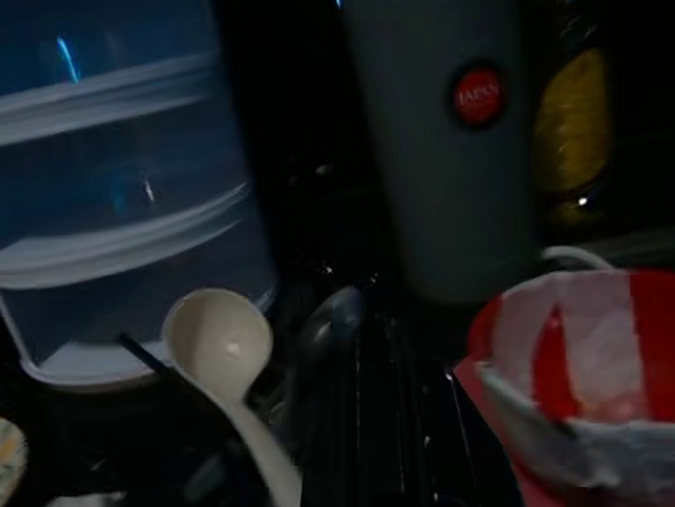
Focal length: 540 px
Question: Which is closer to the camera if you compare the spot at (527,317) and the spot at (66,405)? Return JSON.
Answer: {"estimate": "spot at (527,317)"}

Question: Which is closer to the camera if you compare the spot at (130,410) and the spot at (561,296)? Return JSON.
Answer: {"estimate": "spot at (561,296)"}

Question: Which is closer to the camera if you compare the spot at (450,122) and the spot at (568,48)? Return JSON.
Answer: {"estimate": "spot at (450,122)"}

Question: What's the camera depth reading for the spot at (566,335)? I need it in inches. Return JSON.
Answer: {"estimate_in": 11.5}

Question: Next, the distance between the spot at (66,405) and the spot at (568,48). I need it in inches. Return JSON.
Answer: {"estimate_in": 20.7}

